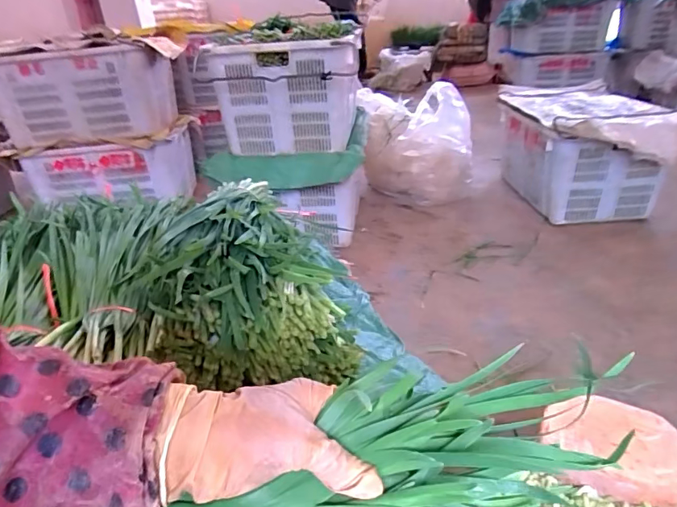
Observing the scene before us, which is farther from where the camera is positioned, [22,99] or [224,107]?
[22,99]

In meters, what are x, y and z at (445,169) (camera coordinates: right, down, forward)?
(0.404, -0.319, 1.777)

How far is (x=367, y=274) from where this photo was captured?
1471 mm

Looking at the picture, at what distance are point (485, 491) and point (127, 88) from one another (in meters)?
1.749

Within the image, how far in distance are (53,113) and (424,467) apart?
5.985 feet

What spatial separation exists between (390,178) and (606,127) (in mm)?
761

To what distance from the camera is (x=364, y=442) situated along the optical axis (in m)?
0.295

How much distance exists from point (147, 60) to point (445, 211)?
1.196 m

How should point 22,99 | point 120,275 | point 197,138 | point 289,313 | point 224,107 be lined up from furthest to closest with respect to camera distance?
point 197,138, point 22,99, point 224,107, point 120,275, point 289,313

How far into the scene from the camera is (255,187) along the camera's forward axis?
81.7cm

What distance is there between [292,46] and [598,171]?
101.5cm

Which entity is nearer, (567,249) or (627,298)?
(627,298)

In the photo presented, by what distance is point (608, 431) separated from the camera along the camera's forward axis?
1.847ft

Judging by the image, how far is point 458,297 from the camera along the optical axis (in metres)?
1.339

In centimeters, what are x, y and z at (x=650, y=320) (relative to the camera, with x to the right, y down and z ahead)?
(76.4, 16.5, 114.8)

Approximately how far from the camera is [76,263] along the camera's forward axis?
58.6 centimetres

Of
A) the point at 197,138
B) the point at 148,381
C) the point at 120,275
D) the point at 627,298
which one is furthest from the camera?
the point at 197,138

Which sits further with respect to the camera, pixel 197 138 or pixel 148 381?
pixel 197 138

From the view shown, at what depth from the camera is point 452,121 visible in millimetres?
1762

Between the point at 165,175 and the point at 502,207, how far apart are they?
129.2cm

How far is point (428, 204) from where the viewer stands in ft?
5.980

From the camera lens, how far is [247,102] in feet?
4.536

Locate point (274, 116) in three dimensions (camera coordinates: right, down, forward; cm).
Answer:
(-19.3, -41.4, 141.2)
